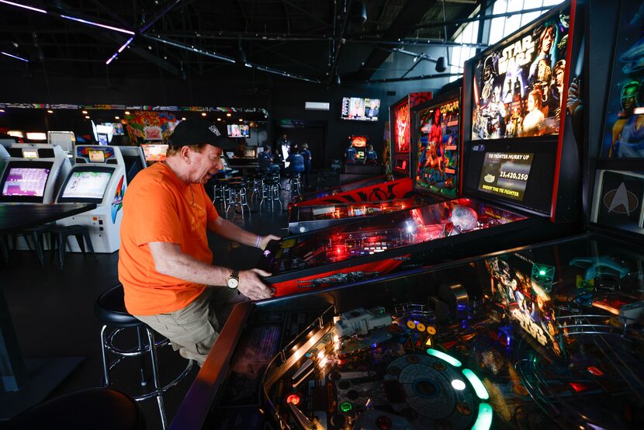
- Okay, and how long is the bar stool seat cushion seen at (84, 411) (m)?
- 0.344 meters
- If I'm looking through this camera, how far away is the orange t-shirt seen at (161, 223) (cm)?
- 128.7 centimeters
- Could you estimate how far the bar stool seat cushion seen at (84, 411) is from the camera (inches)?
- 35.2 inches
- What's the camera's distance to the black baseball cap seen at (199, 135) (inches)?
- 56.3 inches
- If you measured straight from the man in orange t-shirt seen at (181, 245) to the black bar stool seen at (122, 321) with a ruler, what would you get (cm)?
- 40.2 centimeters
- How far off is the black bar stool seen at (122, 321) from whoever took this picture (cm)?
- 145.6 centimeters
